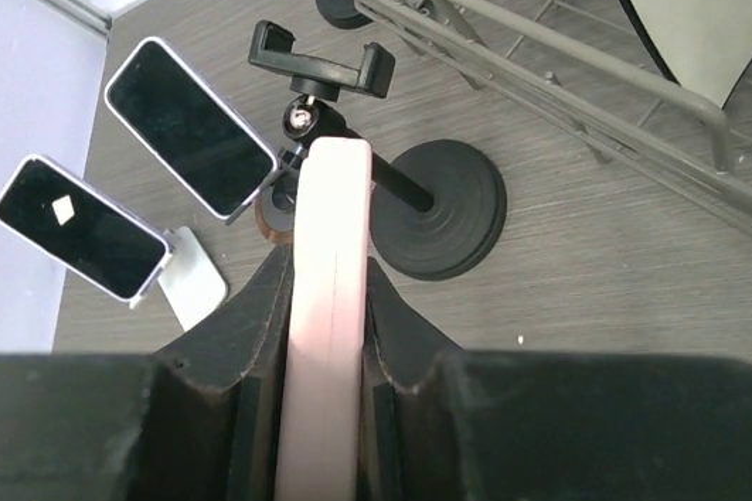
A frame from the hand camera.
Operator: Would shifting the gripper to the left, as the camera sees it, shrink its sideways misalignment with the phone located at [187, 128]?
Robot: yes
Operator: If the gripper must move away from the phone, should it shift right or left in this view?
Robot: right
